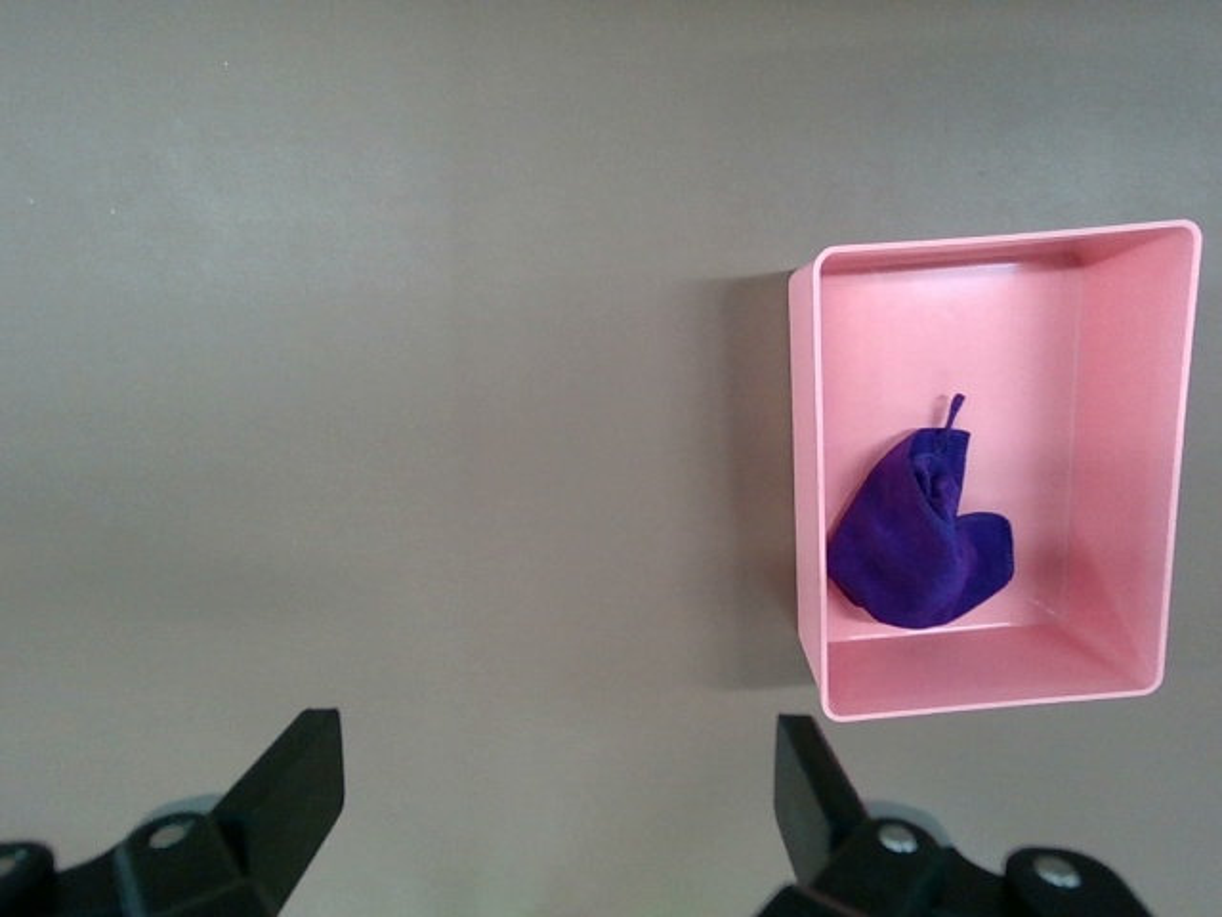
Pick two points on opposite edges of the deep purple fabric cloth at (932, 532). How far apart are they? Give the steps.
Physical span: about 13.8 cm
Endpoints: (878, 465), (986, 598)
Apparent span = sqrt((986 - 878)^2 + (598 - 465)^2) = 171 px
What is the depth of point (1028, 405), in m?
0.57
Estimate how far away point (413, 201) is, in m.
0.53
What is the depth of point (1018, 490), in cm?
58.5
